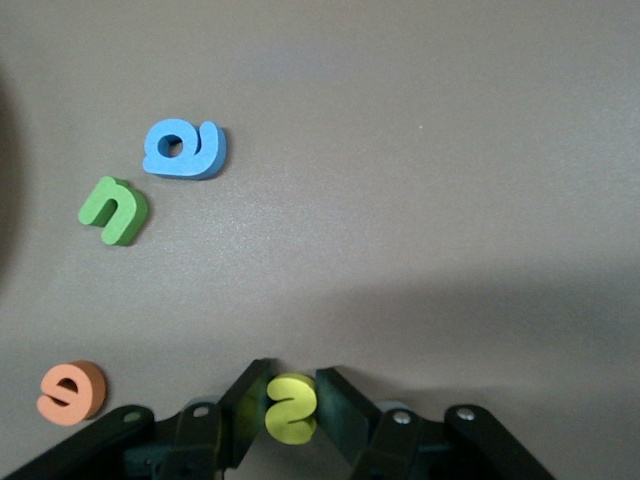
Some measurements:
> Nearer to camera: the orange letter at (71, 390), or the surface at (553, 411)?
[a] the surface at (553, 411) [b] the orange letter at (71, 390)
[a]
> Nearer to camera: the surface at (583, 280), or the surface at (230, 96)?
[a] the surface at (583, 280) [b] the surface at (230, 96)
[a]
> Not the pixel distance, the real one: how far is the orange letter at (71, 390) from the surface at (583, 280)?
[a] 8.3 inches [b] 4.0 inches
[a]
> Tell me how far into the scene the surface at (267, 397) sits, measured from the camera.
[a] 3.6 inches [b] 9.9 inches [c] 6.0 inches [d] 2.2 inches
[c]
> Distance, the surface at (230, 96) to the surface at (442, 389)?
[a] 5.8 inches [b] 3.1 inches [c] 1.7 inches
[a]
> At what distance from the camera does the surface at (260, 287) appear?
[a] 2.1 inches [b] 1.2 inches [c] 6.3 inches [d] 3.6 inches
[c]
